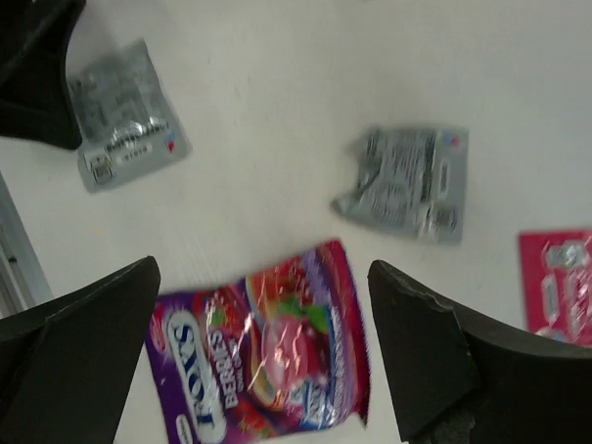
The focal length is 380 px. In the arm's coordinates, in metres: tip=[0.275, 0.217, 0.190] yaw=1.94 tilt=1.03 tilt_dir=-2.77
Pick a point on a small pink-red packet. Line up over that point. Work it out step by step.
Small pink-red packet: pixel (556, 259)
Where the gripper would land: (270, 274)
Error right in the image ≈ 0.219 m
Error up in the image ≈ 0.013 m
Image right, in the arm's axes = (cos(yaw), sin(yaw)) = (cos(1.94), sin(1.94)) = (-0.361, 0.933)
Image up, in the arm's axes = (-sin(yaw), cos(yaw)) = (-0.933, -0.361)
Move = error right × image right + error up × image up = 0.219 × (-0.361, 0.933) + 0.013 × (-0.933, -0.361) = (-0.091, 0.200) m
Goal = tip + move = (0.275, 0.217) + (-0.091, 0.200) = (0.184, 0.417) m
Distance to move = √((-0.091)² + 0.200²) = 0.220 m
Lined up before the move (within 0.02 m)? 0.220 ≥ 0.02, so no
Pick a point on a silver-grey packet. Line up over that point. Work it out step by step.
Silver-grey packet: pixel (132, 132)
Where the gripper would land: (270, 274)
Error right in the image ≈ -0.114 m
Error up in the image ≈ 0.113 m
Image right, in the arm's axes = (cos(yaw), sin(yaw)) = (cos(1.94), sin(1.94)) = (-0.361, 0.933)
Image up, in the arm's axes = (-sin(yaw), cos(yaw)) = (-0.933, -0.361)
Move = error right × image right + error up × image up = -0.114 × (-0.361, 0.933) + 0.113 × (-0.933, -0.361) = (-0.064, -0.147) m
Goal = tip + move = (0.275, 0.217) + (-0.064, -0.147) = (0.211, 0.070) m
Distance to move = √((-0.064)² + (-0.147)²) = 0.160 m
Lined up before the move (within 0.02 m)? 0.160 ≥ 0.02, so no
